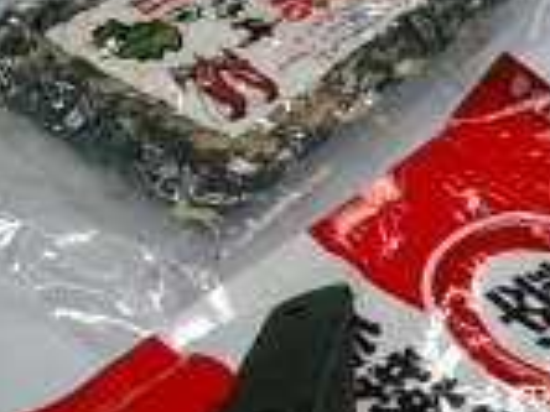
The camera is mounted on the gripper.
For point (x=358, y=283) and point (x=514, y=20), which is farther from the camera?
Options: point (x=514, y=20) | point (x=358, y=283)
point (x=514, y=20)
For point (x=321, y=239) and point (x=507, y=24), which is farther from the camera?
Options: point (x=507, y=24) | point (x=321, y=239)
point (x=507, y=24)
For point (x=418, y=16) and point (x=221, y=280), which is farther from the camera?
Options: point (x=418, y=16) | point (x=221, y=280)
point (x=418, y=16)
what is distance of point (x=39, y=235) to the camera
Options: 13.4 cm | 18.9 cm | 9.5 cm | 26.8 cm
26.8 cm
